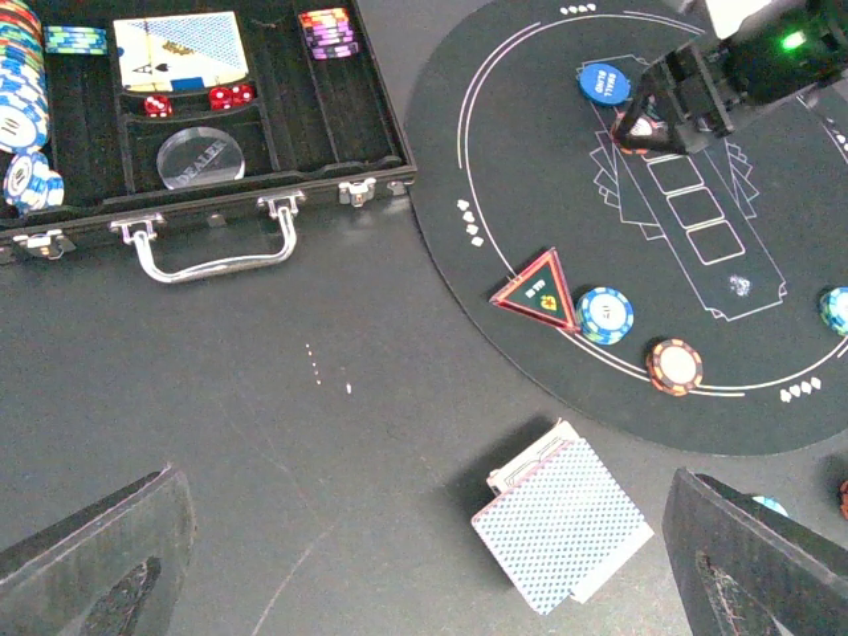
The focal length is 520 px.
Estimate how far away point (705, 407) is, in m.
0.384
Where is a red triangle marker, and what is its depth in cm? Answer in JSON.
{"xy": [537, 286], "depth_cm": 39.3}
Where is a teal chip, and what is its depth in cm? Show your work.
Pixel: (606, 314)
Endpoints: (583, 295), (624, 336)
Apparent size = √((624 - 583)² + (336 - 295)²) = 58 px
True size ≈ 4.2 cm
Depth = focal length · true size / apparent size = 520 · 4.2 / 58 = 37.7 cm
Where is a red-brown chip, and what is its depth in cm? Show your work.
Pixel: (675, 367)
Endpoints: (666, 341), (684, 395)
Apparent size = √((684 - 666)² + (395 - 341)²) = 57 px
True size ≈ 4.1 cm
Depth = focal length · true size / apparent size = 520 · 4.1 / 57 = 37.4 cm
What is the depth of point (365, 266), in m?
0.386
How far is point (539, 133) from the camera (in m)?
0.454
